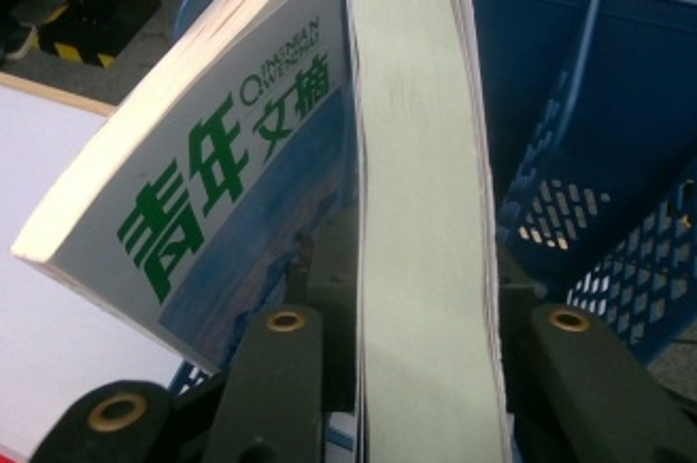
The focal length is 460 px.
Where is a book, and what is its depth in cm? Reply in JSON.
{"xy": [173, 219], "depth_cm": 20.3}
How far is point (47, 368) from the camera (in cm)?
39.2
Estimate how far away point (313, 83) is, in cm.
26.3
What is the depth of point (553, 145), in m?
0.179
